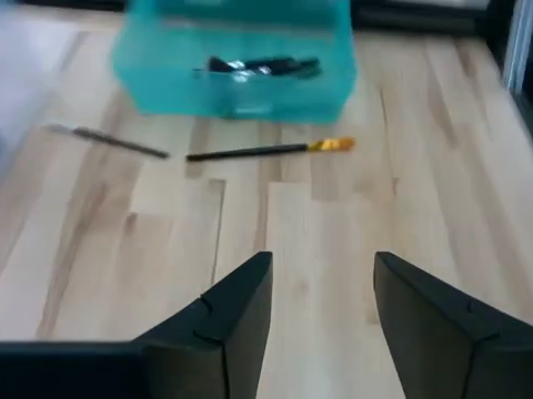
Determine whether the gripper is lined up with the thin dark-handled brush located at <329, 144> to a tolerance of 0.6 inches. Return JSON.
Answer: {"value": false}
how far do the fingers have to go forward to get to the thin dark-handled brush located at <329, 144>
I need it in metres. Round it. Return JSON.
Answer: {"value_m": 0.30}
